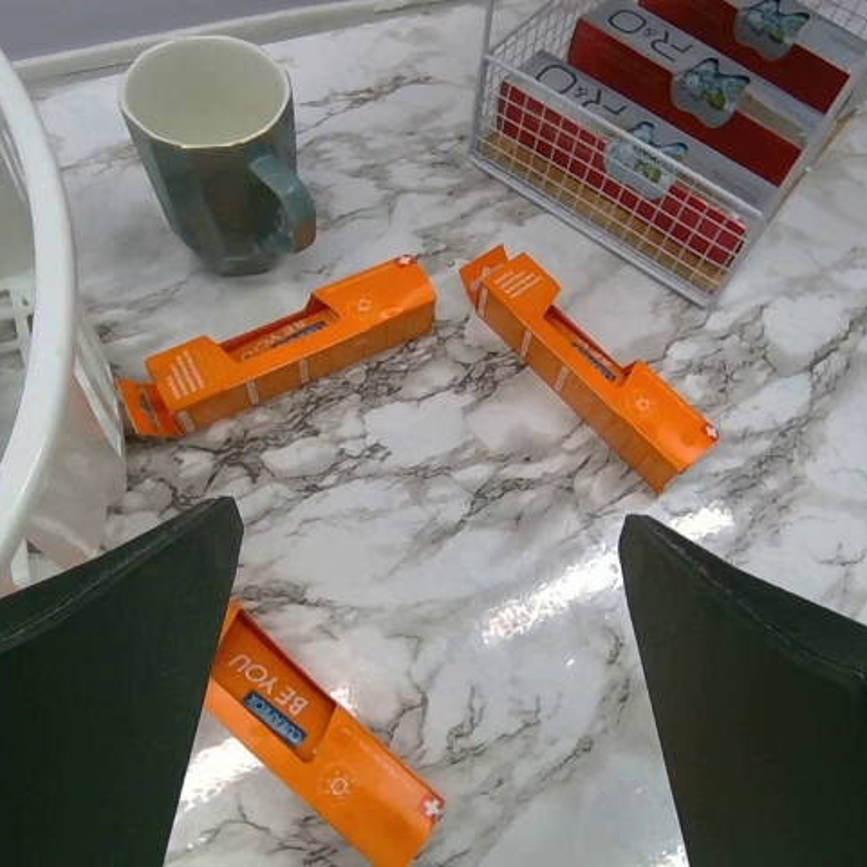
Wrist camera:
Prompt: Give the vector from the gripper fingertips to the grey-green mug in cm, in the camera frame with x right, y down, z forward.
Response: (-12.2, -19.9, 22.0)

